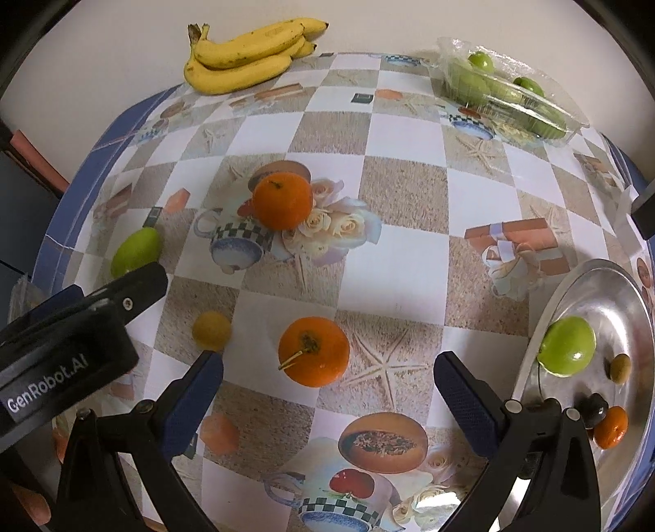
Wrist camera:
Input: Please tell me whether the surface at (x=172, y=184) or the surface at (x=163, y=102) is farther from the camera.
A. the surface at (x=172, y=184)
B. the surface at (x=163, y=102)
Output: B.
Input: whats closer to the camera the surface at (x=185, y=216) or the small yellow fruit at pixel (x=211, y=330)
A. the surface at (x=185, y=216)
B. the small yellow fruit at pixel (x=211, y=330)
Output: B.
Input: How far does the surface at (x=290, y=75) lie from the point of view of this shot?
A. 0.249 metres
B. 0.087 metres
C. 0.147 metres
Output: A.
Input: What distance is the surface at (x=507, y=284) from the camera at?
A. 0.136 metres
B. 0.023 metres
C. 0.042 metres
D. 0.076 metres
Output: A.
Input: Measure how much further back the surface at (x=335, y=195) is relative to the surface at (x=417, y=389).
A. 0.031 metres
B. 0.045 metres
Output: B.
